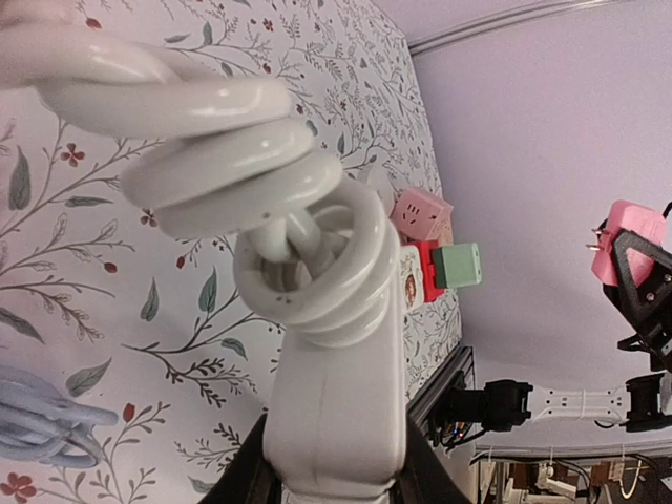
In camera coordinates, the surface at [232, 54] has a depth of 11in.
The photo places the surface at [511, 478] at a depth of 44in.
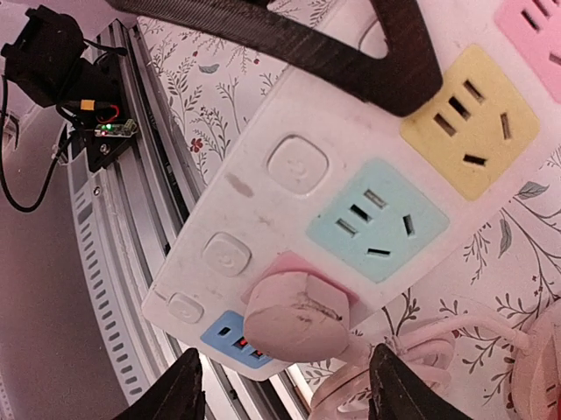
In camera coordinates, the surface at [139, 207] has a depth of 10in.
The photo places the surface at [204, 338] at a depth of 5in.
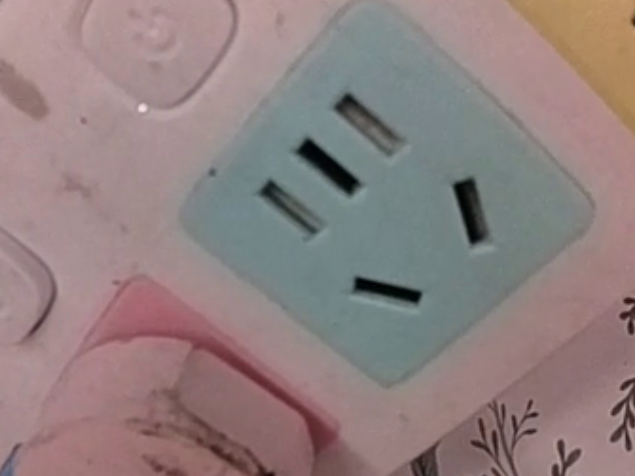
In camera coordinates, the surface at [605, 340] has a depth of 8in.
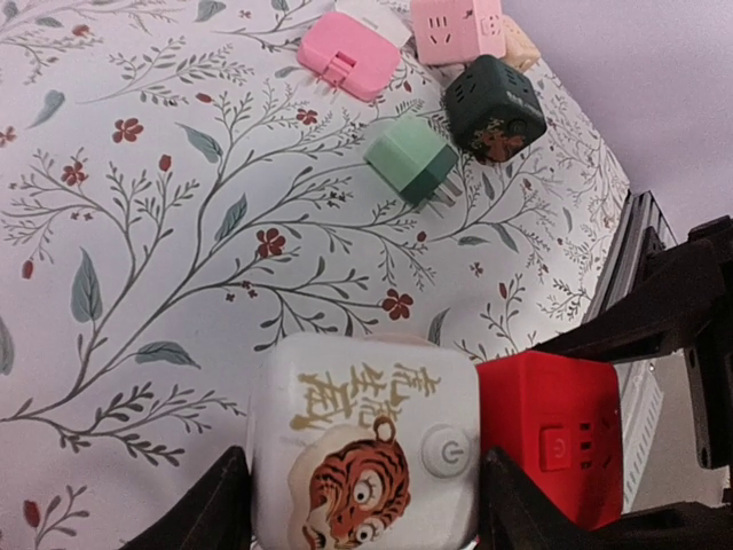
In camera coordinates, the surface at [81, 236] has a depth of 6in.
